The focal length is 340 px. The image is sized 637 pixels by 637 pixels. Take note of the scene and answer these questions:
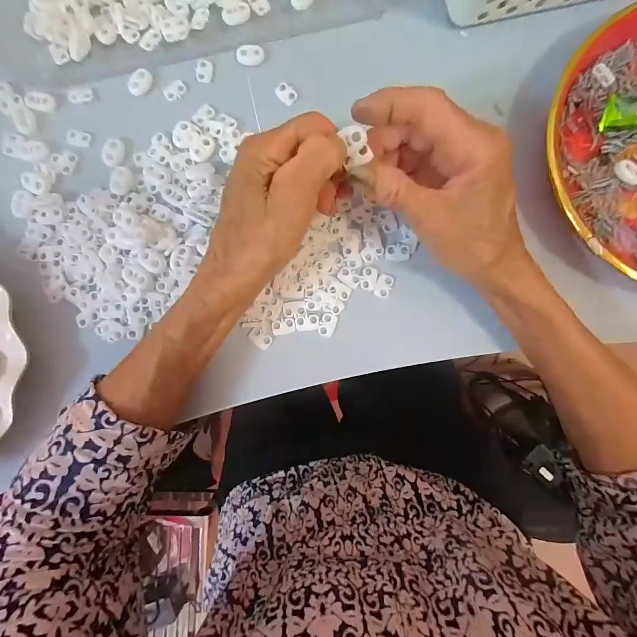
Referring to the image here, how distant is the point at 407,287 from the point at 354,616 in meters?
0.221

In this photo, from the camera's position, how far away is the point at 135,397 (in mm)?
207

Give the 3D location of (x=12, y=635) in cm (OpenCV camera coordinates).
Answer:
(-15.0, 15.5, 16.6)

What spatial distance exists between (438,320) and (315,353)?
3.90 inches

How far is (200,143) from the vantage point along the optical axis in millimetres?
268

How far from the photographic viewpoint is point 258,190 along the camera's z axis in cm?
18.2

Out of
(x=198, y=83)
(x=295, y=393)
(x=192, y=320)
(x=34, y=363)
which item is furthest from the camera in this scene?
(x=295, y=393)

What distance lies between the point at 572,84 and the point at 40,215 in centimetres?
42.4

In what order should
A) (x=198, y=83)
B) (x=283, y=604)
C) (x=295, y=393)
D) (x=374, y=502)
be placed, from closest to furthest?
(x=283, y=604) < (x=198, y=83) < (x=374, y=502) < (x=295, y=393)

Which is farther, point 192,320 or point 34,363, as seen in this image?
point 34,363

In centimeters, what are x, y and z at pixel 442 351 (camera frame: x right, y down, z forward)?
(9.5, 2.5, 25.9)

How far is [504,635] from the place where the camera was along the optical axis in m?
0.191

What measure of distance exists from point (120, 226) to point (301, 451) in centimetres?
36.6

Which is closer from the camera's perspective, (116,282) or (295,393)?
(116,282)

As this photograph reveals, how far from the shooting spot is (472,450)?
1.581 feet

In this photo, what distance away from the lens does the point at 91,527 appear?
21.0 cm

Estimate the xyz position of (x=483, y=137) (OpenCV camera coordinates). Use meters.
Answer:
(0.089, -0.098, 0.183)

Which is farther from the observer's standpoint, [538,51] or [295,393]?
[295,393]

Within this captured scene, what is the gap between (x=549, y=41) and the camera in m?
0.272

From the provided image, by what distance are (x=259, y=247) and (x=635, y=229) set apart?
11.36 inches

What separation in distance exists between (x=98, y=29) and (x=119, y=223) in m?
0.150

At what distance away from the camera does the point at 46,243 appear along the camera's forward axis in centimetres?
26.2

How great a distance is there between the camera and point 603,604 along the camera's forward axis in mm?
248
